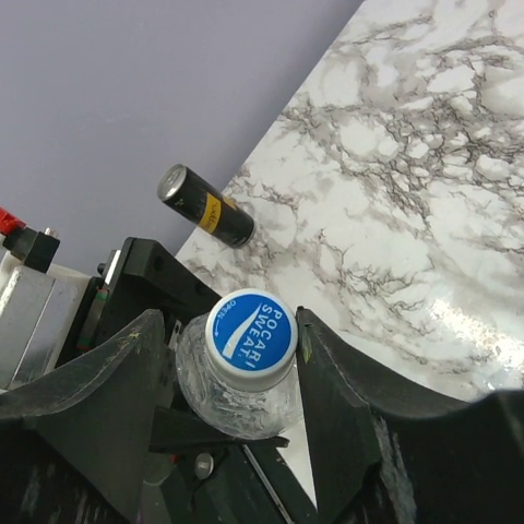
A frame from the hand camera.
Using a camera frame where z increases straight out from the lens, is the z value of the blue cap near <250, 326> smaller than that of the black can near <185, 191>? yes
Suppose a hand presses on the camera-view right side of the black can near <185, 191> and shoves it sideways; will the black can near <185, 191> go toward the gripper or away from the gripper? away from the gripper
